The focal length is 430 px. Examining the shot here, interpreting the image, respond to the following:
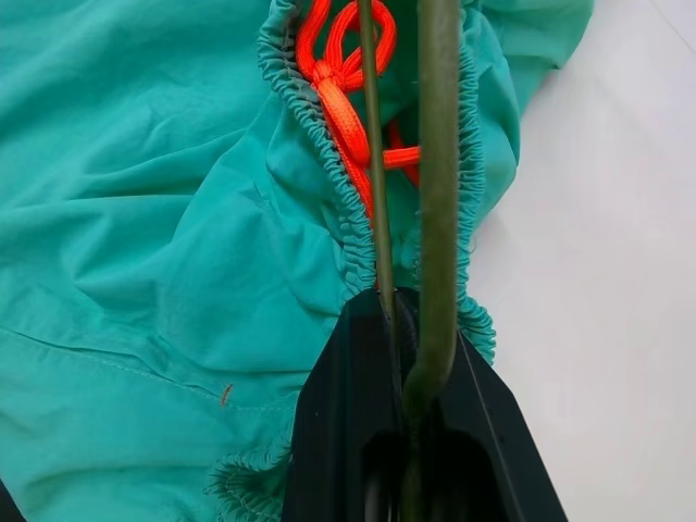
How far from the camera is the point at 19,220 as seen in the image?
0.443 feet

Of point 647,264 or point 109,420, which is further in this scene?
point 647,264

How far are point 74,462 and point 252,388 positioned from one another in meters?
0.054

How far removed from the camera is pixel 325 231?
118 millimetres

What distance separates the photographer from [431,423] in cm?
6.4

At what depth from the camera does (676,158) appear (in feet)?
0.779

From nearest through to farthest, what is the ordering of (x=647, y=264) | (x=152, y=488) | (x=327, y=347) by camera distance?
(x=327, y=347), (x=152, y=488), (x=647, y=264)

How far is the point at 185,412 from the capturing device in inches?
4.48

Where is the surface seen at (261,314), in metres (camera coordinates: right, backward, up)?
(-0.022, -0.115, -0.014)

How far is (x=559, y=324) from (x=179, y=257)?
0.165 m

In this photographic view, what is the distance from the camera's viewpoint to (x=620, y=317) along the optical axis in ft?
0.661

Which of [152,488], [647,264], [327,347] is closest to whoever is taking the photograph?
[327,347]

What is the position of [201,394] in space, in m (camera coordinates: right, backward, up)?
(-0.038, -0.116, -0.036)

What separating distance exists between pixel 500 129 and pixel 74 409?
5.69 inches

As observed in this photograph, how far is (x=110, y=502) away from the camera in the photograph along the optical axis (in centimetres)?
11.3

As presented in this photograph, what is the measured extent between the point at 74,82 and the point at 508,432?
175 mm

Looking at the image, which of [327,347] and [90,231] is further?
[90,231]

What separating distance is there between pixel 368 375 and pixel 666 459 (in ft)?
0.644

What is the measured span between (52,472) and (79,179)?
89mm

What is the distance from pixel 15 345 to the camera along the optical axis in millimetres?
131

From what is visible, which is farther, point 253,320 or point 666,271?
point 666,271

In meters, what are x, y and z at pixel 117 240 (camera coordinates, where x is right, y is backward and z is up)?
(-0.070, -0.132, 0.006)

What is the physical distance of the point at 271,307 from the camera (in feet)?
0.377
